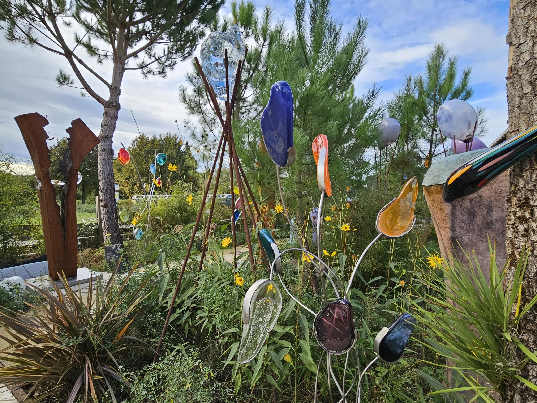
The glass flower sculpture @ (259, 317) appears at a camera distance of 3.5 ft.
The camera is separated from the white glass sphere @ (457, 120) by 9.2 ft.
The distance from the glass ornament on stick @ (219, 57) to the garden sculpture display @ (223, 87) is 0.5 ft.
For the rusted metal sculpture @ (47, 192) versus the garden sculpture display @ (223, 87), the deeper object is the rusted metal sculpture.
